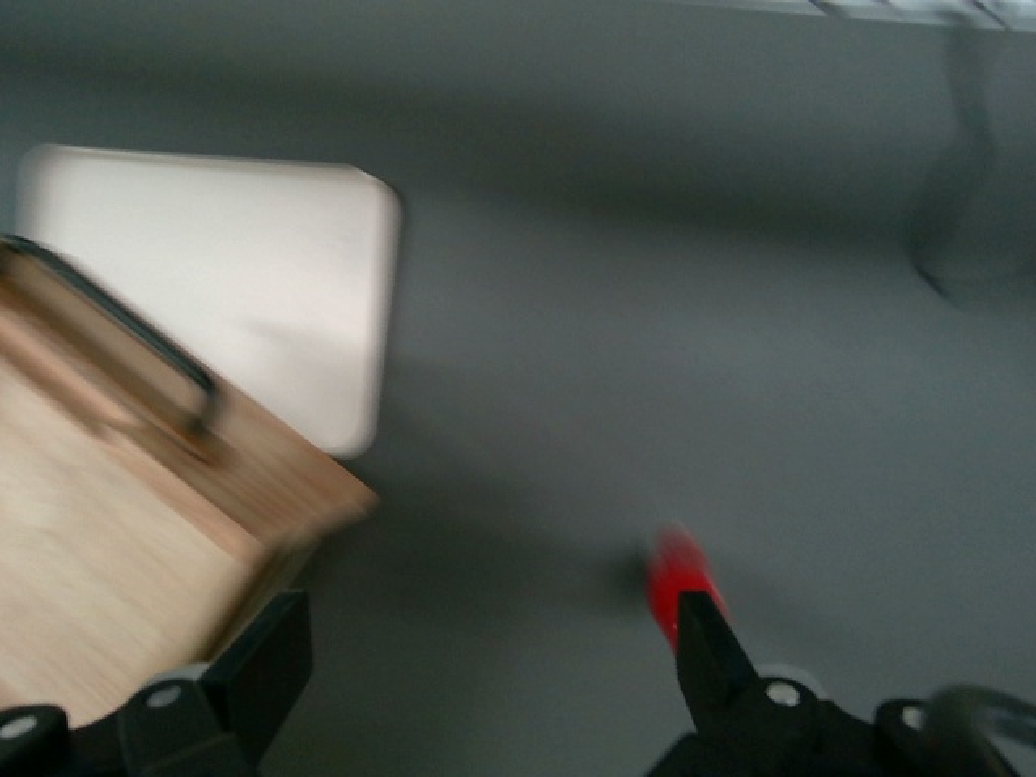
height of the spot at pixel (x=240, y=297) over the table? Its height is 1.7 cm.
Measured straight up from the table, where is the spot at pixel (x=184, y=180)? It's 1.7 cm up.
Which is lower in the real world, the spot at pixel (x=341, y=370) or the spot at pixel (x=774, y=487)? The spot at pixel (x=774, y=487) is lower.
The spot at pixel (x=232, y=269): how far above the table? Its height is 1.7 cm.
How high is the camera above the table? It's 56.6 cm up.
